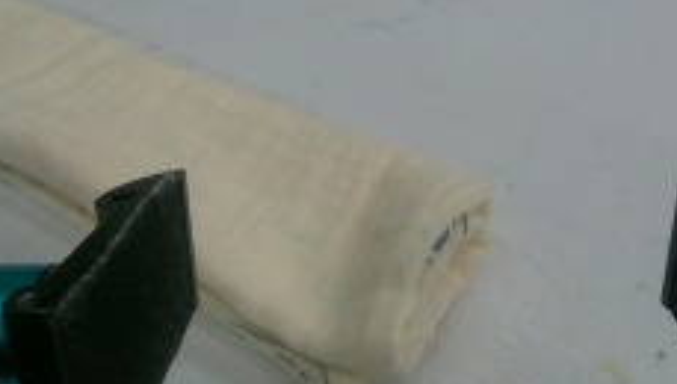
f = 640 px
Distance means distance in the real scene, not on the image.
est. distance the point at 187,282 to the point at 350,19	21 cm
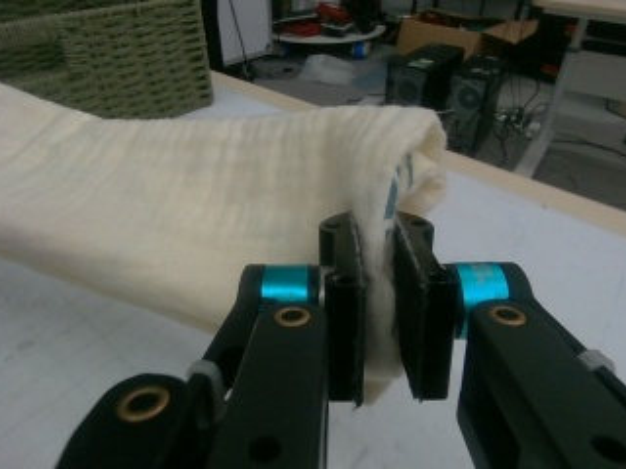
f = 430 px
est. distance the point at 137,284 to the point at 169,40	38 cm
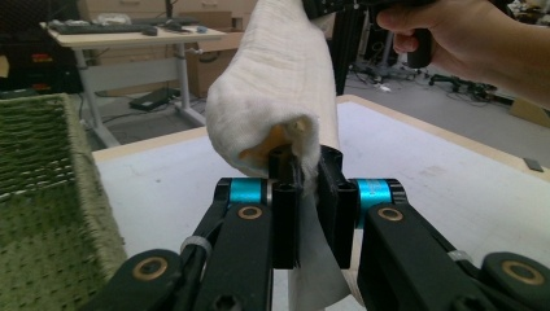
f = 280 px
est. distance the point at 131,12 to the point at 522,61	251 cm
